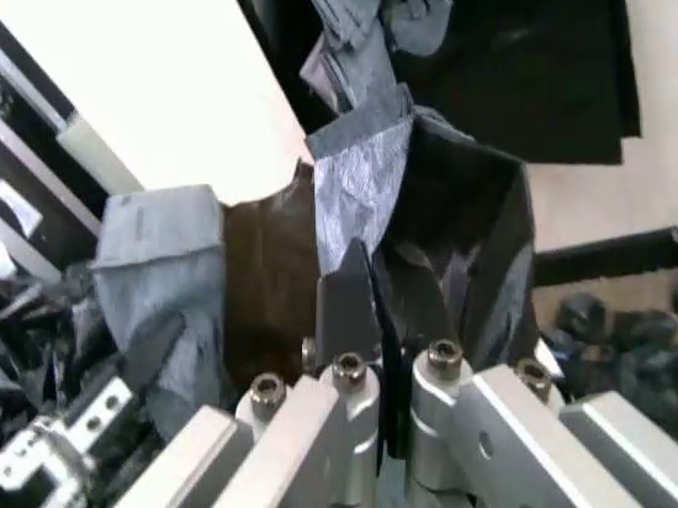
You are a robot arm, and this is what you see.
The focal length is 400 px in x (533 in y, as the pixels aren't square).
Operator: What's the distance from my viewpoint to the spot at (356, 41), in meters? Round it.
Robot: Measured from the camera, the spot at (356, 41) is 0.29m away.
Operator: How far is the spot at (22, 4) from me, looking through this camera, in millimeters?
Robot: In this image, the depth of the spot at (22, 4) is roughly 571mm.
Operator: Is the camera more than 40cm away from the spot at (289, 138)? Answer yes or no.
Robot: yes
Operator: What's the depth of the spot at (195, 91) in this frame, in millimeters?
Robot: The camera is separated from the spot at (195, 91) by 585mm.
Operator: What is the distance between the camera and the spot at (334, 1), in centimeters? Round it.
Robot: The camera is separated from the spot at (334, 1) by 28cm.
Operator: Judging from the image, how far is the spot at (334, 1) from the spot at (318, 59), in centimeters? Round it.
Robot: The direct distance between the spot at (334, 1) and the spot at (318, 59) works out to 5cm.
